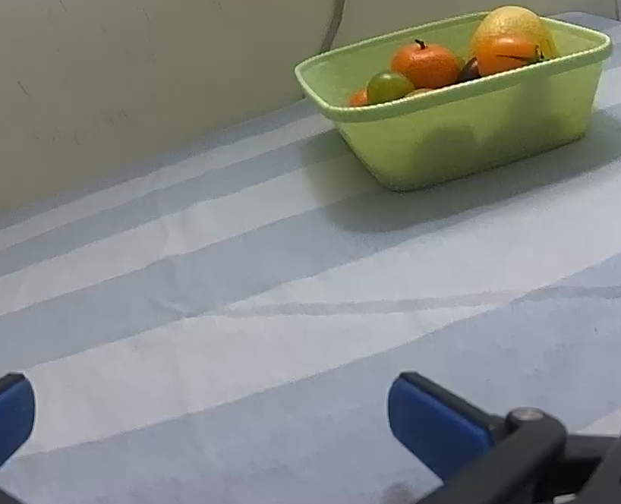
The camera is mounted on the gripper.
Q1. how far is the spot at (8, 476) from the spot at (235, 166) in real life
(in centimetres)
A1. 26.7

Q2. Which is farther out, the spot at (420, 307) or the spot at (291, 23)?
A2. spot at (291, 23)

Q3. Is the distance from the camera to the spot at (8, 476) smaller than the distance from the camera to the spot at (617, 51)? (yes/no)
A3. yes

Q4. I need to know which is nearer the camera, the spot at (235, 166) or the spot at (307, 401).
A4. spot at (307, 401)

